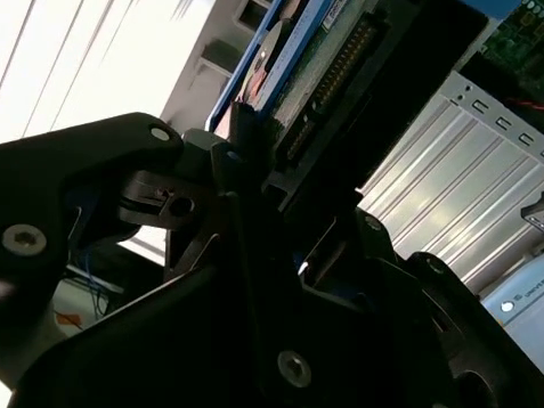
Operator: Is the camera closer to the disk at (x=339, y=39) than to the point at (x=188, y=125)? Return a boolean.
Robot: True
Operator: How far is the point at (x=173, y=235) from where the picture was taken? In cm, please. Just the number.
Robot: 11.4
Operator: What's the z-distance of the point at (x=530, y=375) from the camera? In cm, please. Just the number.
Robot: 10.2
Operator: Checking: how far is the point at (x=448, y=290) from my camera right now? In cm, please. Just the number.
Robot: 12.0
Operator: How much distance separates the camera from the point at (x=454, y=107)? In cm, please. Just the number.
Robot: 48.0
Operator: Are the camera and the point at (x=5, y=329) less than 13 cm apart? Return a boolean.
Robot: True
